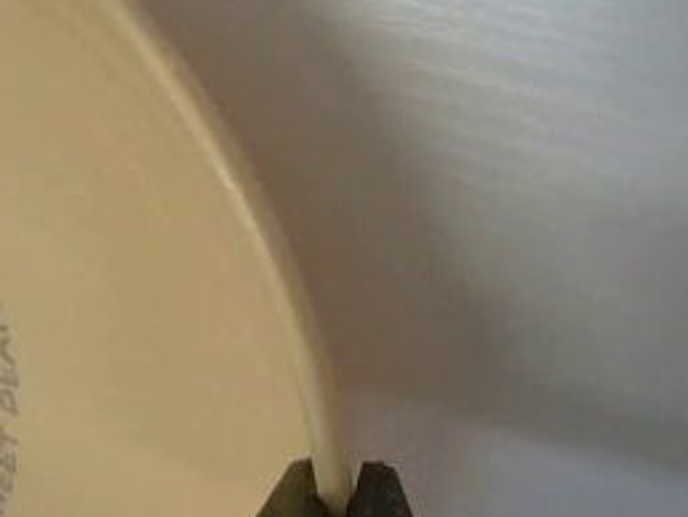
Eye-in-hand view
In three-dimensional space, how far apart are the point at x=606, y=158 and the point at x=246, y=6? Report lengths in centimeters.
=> Around 6.0 centimeters
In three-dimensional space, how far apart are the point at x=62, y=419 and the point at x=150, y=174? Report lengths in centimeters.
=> Around 4.9 centimeters
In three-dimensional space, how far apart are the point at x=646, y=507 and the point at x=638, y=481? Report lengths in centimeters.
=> Around 0.5 centimeters
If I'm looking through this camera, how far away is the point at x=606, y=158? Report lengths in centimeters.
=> Around 15.5 centimeters
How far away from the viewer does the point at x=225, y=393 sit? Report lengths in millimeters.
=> Around 164 millimeters
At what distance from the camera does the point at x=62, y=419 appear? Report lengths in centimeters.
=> Around 18.2 centimeters
